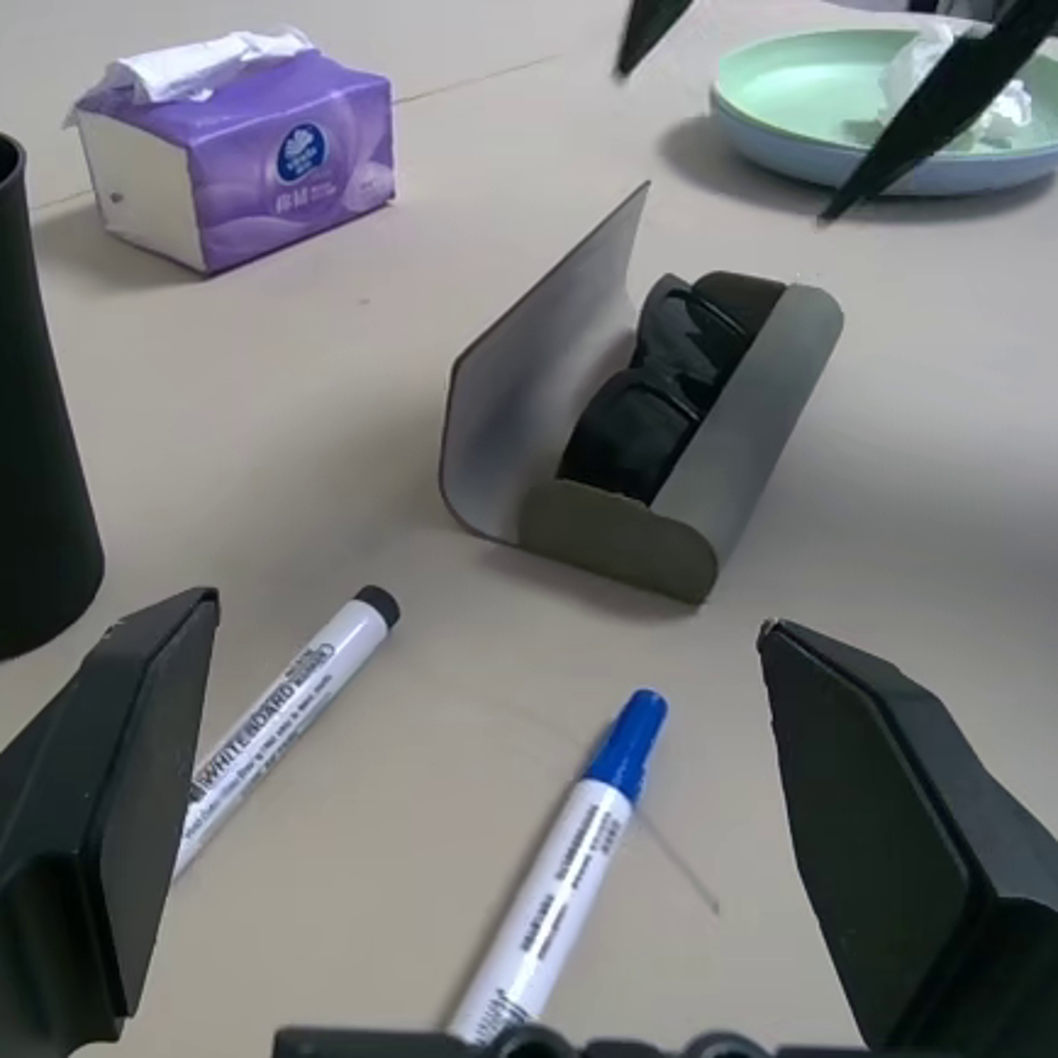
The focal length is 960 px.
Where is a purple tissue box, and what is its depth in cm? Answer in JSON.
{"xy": [249, 159], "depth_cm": 42.1}
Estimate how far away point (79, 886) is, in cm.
7.9
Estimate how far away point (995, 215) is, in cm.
45.6
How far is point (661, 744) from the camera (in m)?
0.236
